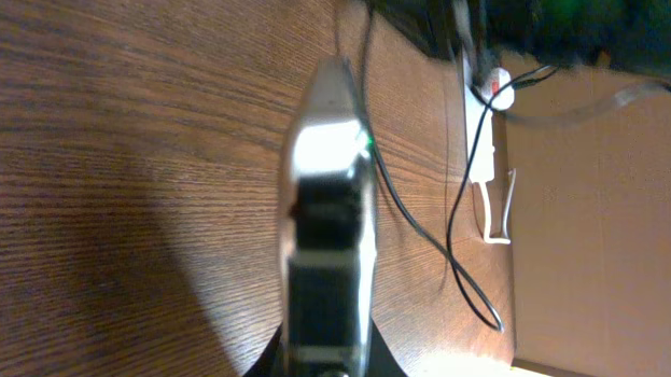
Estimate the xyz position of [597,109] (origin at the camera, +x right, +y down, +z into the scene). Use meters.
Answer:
(0.543, -0.164, 0.718)

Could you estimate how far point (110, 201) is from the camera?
0.112 meters

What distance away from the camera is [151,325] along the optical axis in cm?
12.0

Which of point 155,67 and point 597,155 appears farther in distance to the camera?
point 597,155

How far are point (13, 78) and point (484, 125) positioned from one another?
54.1 cm

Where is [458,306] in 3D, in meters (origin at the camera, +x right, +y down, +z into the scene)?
(0.148, 0.142, 0.418)

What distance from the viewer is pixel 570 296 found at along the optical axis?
742mm

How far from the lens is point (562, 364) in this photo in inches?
29.57

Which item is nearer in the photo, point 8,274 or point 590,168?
point 8,274

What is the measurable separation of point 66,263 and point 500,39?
216 millimetres

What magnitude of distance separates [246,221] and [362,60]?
0.532 ft

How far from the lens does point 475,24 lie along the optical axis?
182 mm

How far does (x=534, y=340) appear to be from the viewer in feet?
2.559

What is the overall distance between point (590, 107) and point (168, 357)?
0.876 meters

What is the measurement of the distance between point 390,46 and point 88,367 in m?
0.293

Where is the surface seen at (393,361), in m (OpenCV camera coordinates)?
(0.010, 0.031, 0.062)

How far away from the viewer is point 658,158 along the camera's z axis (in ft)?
2.159

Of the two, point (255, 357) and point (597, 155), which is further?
point (597, 155)

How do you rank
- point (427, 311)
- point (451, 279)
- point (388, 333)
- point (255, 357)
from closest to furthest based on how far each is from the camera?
point (255, 357)
point (388, 333)
point (427, 311)
point (451, 279)

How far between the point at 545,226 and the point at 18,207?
0.875 meters

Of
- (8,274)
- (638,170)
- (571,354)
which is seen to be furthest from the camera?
(571,354)

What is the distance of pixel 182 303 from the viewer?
13.0cm

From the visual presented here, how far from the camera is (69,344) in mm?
100
